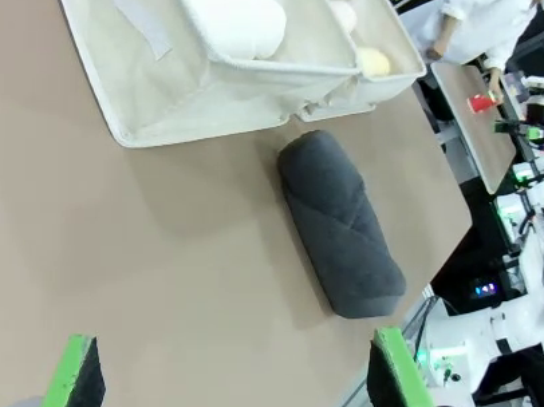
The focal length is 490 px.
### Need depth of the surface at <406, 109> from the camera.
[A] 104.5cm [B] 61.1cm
A

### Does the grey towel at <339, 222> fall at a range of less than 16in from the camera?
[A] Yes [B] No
B

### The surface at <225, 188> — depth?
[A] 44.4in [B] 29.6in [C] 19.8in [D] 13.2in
C

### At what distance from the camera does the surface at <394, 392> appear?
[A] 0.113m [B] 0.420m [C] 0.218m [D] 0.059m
A

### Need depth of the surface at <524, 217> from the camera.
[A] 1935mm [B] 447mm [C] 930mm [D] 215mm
A

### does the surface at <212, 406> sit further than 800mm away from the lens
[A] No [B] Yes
A

